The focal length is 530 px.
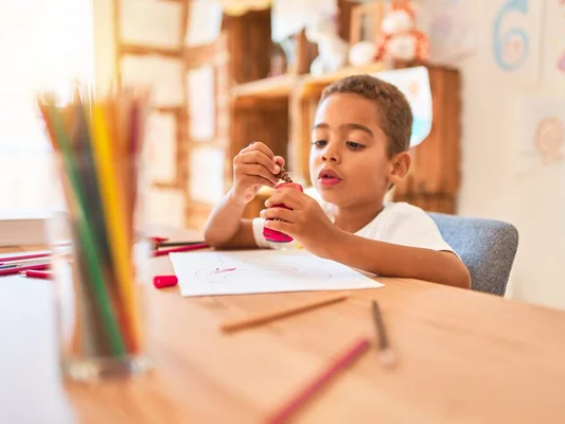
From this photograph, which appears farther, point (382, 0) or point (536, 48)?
point (382, 0)

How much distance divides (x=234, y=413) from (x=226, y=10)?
2573 mm

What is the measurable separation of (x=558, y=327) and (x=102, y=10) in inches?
133

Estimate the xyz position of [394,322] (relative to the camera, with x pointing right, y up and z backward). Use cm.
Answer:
(11, -10, -50)

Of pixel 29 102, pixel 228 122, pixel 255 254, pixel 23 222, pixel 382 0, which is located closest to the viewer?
pixel 29 102

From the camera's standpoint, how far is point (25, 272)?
0.75m

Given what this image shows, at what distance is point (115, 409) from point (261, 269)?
1.47ft

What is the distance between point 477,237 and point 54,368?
799 mm

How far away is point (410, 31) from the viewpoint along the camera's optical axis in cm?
192

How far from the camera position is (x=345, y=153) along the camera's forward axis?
1.11 meters

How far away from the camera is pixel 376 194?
118 centimetres

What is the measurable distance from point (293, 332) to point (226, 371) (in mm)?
104

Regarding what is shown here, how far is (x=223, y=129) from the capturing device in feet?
9.73

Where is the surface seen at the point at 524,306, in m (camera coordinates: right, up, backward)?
(0.26, -0.10, -0.56)

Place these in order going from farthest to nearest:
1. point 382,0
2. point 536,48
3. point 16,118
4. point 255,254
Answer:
point 16,118
point 382,0
point 536,48
point 255,254

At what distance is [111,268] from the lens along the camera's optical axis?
0.36m

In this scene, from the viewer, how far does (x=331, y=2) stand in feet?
7.37

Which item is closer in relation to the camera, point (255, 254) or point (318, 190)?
point (255, 254)

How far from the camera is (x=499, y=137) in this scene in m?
1.94

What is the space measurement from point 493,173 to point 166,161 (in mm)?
2144

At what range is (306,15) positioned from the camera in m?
2.29

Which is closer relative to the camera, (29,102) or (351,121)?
(29,102)

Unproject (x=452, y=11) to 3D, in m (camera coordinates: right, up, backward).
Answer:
(0.66, 0.78, -2.05)
